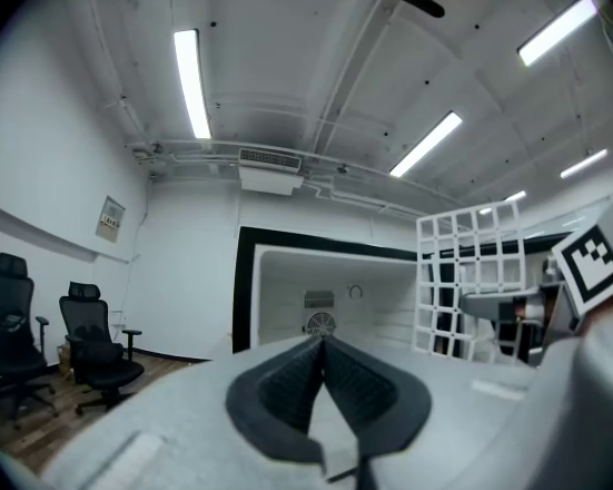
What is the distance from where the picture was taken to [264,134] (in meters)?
2.299

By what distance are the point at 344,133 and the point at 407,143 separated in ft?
3.732

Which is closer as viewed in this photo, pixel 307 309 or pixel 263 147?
pixel 307 309

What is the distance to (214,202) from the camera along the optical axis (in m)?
2.667

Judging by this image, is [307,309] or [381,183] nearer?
[307,309]

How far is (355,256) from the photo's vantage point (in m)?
0.267

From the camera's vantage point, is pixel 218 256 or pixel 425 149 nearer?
pixel 425 149

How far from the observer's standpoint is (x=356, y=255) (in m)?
0.268

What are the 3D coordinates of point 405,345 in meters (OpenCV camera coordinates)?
(0.246, 0.250, 0.338)

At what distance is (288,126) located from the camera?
2.181 m

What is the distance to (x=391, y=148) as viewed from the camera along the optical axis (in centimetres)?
257.2

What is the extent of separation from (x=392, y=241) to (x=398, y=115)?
2388mm

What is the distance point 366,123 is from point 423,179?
2082mm

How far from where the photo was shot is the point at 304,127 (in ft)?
7.216

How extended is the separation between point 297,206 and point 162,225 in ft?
7.788

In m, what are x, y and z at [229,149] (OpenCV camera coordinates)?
(-1.210, -1.507, 2.354)

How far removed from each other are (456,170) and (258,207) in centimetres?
421.1

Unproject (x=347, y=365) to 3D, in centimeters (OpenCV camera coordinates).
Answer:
(2.1, 6.4, 7.5)

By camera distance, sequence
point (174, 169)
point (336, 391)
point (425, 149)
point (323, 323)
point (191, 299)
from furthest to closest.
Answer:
point (174, 169) → point (191, 299) → point (425, 149) → point (323, 323) → point (336, 391)

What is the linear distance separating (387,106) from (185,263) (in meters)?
3.789

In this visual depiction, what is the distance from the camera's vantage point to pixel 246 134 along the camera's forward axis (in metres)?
2.277

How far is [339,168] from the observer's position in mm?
2218

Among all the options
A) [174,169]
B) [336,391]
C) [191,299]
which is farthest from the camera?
[174,169]
